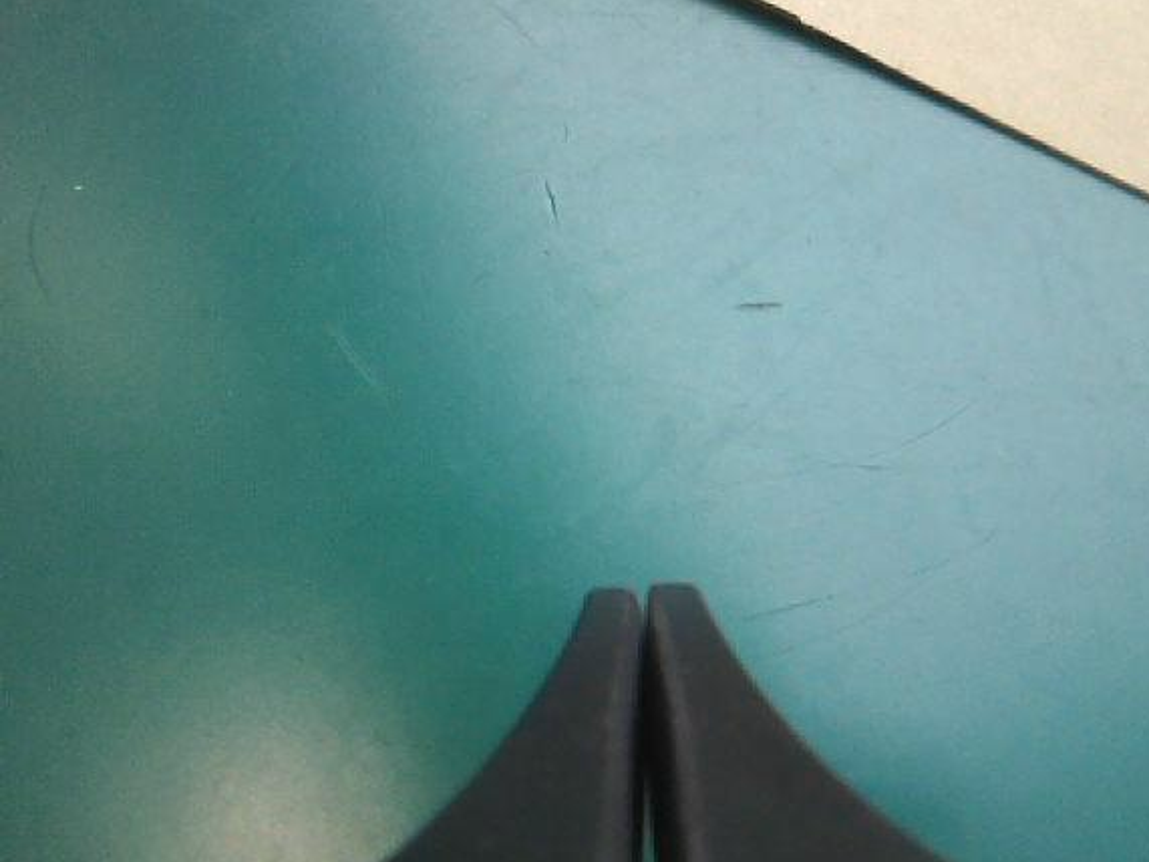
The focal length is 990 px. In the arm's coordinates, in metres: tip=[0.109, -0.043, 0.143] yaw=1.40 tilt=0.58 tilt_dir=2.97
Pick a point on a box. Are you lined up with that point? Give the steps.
Box: pixel (1047, 47)
Spot straight below the gripper: (648, 644)
Offset right in the picture ~ 0.094 m
Offset up in the picture ~ 0.128 m
Picture right, in the arm's axes = (cos(yaw), sin(yaw)) = (cos(1.40), sin(1.40)) = (0.170, 0.985)
Picture up, in the arm's axes = (-sin(yaw), cos(yaw)) = (-0.985, 0.170)
Move = offset right * picture right + offset up * picture up = 0.094 * (0.170, 0.985) + 0.128 * (-0.985, 0.170) = (-0.110, 0.114) m
New position = tip + move = (0.109, -0.043) + (-0.110, 0.114) = (-0.001, 0.071) m
Distance to move = sqrt((-0.110)**2 + 0.114**2) = 0.158 m
Lined up (within 0.02 m)? 0.158 >= 0.02, so no
